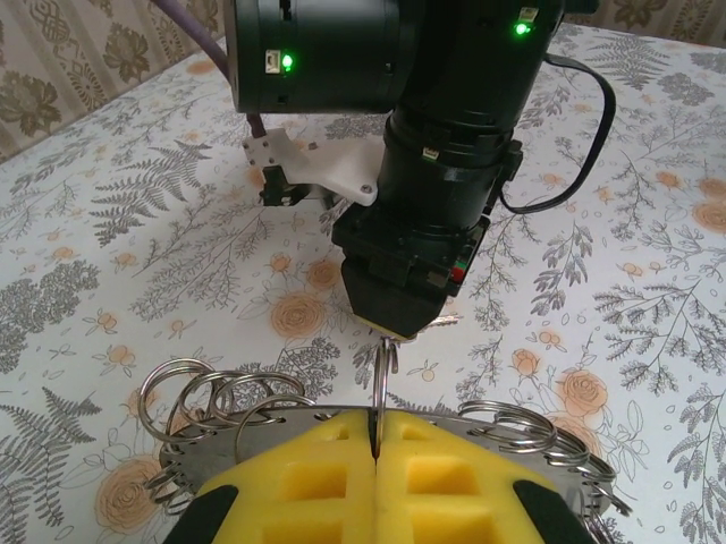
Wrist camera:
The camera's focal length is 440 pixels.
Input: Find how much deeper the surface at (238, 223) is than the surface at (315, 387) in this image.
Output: About 0.101 m
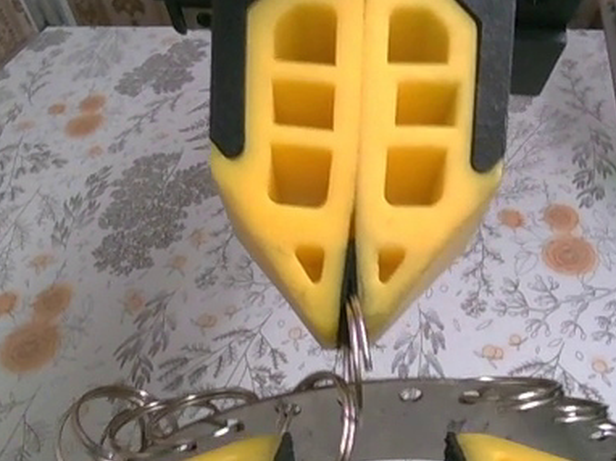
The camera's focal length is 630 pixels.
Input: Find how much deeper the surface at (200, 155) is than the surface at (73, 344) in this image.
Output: About 0.142 m
